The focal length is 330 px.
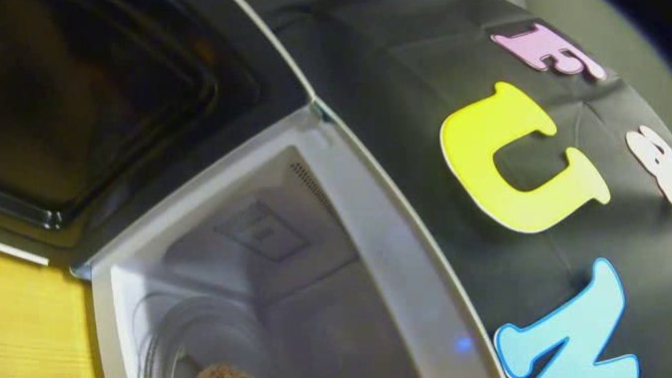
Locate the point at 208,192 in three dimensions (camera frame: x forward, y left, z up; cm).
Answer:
(19.0, 7.9, -0.1)

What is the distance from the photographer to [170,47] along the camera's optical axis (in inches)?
5.11

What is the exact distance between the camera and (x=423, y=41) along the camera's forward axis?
30.41 inches

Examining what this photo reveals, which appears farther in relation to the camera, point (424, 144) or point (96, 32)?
point (424, 144)

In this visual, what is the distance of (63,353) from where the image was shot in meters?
0.13

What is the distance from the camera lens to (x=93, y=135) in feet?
0.47

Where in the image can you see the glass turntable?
(197,360)

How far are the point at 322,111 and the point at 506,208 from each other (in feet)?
1.55

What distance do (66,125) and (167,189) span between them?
8.1cm

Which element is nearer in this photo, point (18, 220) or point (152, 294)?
point (18, 220)

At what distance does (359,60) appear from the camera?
2.500 feet

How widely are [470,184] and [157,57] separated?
54.6cm

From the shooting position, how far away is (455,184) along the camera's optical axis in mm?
575

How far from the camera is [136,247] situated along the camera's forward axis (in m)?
0.19

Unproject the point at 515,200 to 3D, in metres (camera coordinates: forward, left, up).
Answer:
(0.529, -0.334, -0.003)

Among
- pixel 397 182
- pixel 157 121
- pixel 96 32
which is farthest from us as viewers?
pixel 397 182

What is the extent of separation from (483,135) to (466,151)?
64 mm

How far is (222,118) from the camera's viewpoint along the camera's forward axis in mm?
174
